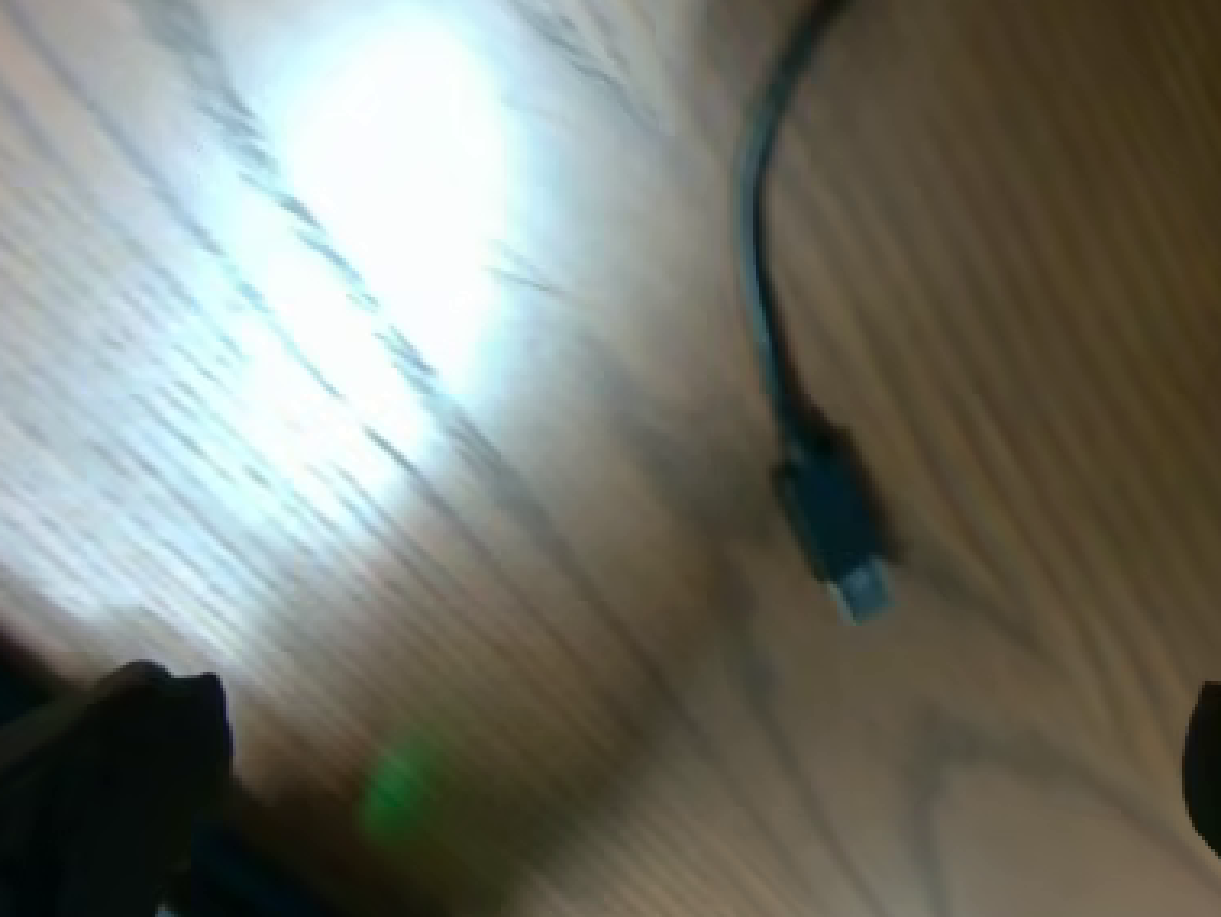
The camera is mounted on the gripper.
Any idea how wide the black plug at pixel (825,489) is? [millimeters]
17

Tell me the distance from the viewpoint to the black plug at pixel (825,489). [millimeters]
215

